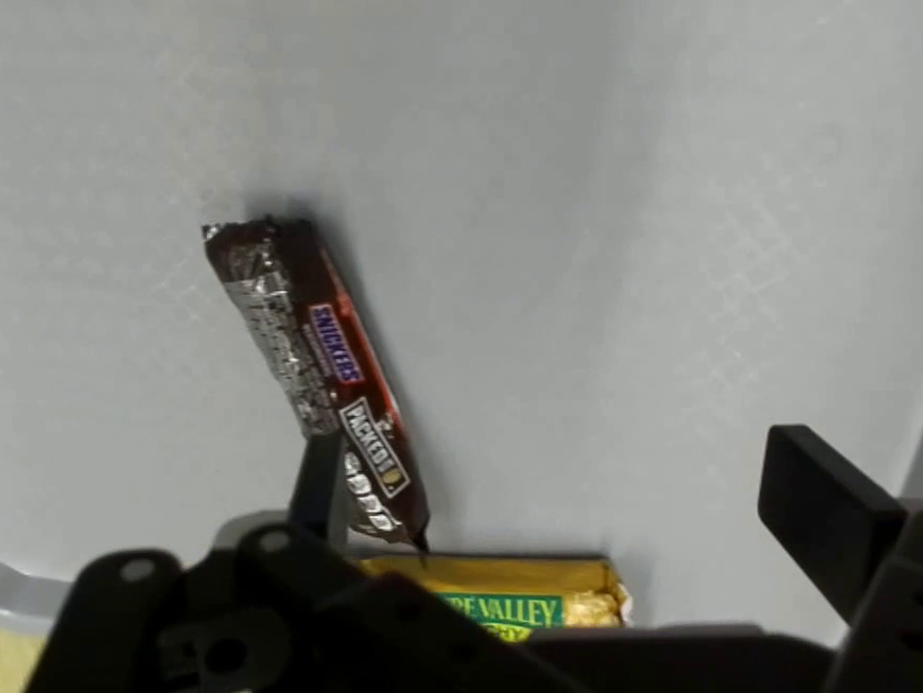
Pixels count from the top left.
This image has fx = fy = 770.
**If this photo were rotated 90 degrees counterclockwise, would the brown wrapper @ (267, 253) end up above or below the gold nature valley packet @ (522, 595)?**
Below

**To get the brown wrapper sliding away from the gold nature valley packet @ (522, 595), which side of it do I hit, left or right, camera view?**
Right

